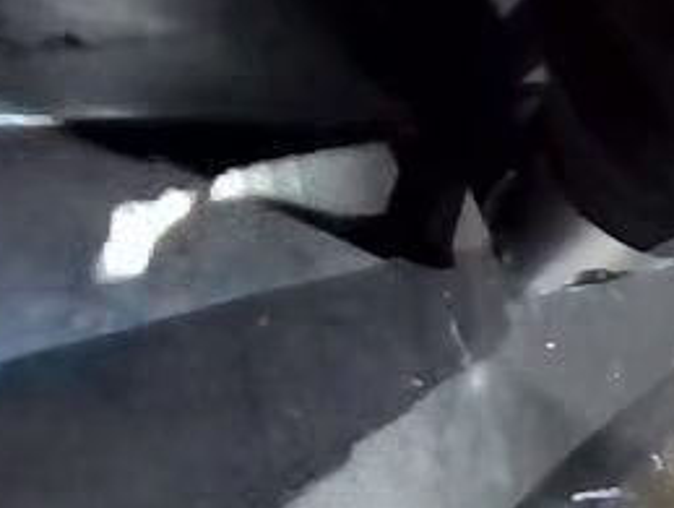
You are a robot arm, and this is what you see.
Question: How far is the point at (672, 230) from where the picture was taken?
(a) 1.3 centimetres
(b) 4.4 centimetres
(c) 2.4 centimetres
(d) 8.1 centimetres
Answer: (d)

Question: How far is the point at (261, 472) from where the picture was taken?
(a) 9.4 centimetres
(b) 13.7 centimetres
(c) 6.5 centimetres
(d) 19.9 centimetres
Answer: (a)

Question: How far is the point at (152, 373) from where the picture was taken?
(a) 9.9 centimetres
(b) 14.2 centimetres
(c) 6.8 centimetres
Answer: (a)

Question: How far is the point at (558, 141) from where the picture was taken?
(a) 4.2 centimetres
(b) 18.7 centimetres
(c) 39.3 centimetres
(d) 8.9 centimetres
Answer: (d)

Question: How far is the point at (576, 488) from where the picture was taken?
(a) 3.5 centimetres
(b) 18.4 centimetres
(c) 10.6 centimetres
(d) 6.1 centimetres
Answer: (c)

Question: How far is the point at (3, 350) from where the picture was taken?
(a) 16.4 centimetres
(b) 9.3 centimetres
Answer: (b)

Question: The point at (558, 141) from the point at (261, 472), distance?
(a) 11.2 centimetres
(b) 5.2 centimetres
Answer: (b)

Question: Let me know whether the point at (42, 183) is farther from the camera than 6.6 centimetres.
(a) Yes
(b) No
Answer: (a)

